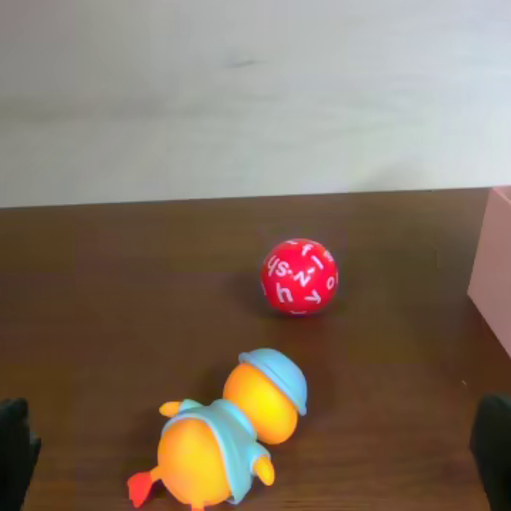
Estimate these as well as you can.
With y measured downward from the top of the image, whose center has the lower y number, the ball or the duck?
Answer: the ball
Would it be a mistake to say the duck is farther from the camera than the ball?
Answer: yes
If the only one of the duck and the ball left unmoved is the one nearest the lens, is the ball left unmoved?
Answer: no
